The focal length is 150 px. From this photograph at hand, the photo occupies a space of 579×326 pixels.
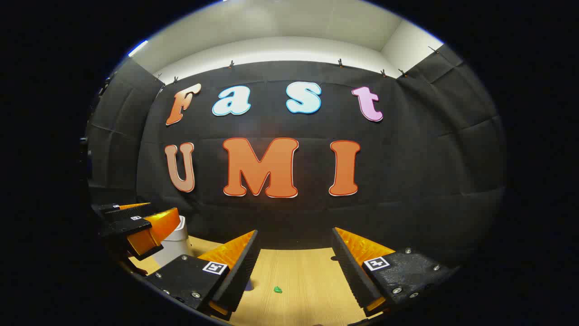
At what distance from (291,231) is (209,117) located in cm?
82.3

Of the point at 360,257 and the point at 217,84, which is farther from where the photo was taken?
the point at 217,84

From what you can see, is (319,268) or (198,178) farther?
(198,178)

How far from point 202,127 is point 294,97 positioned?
1.741 feet

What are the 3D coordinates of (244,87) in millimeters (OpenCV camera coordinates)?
(-267, -517, 678)

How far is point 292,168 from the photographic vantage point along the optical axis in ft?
2.125

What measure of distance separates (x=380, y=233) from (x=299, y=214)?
53.4 centimetres

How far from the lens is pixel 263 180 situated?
2.102ft

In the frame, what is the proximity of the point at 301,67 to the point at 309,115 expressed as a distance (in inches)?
16.30

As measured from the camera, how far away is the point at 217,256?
0.081 m

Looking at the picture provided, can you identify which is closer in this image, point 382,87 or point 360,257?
point 360,257

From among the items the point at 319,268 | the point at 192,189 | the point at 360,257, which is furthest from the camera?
the point at 192,189

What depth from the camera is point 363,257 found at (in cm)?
7.6

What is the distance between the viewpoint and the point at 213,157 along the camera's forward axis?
0.644 meters

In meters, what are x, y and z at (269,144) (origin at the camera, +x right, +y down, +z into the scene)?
(-0.096, -0.120, 0.653)

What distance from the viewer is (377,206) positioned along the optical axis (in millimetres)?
651

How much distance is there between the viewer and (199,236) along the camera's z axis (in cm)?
67.5

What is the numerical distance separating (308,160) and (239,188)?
1.162ft

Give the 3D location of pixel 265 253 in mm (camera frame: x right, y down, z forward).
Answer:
(-136, 531, 638)

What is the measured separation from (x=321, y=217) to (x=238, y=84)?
0.956 m

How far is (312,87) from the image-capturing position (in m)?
0.680

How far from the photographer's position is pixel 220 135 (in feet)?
2.138

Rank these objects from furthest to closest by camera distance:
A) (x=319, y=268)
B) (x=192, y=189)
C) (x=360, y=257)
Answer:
1. (x=192, y=189)
2. (x=319, y=268)
3. (x=360, y=257)
